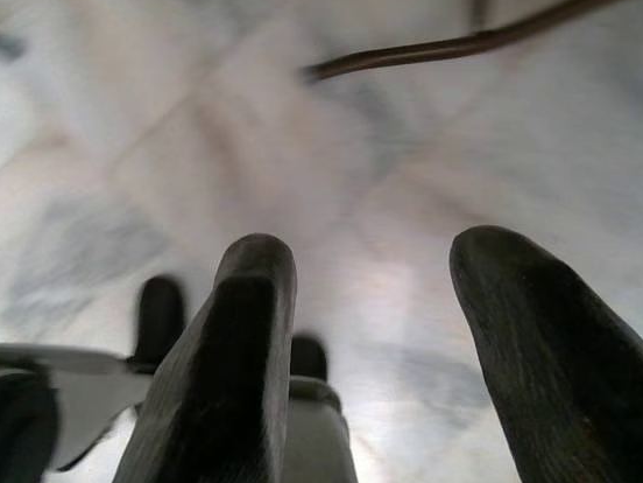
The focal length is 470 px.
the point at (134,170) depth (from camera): 667 millimetres
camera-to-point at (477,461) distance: 652 millimetres
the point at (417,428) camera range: 653 millimetres
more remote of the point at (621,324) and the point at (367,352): the point at (367,352)
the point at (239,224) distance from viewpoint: 668 millimetres
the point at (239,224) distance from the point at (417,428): 373 millimetres
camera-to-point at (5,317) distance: 659 millimetres
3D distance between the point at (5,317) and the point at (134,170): 275 millimetres
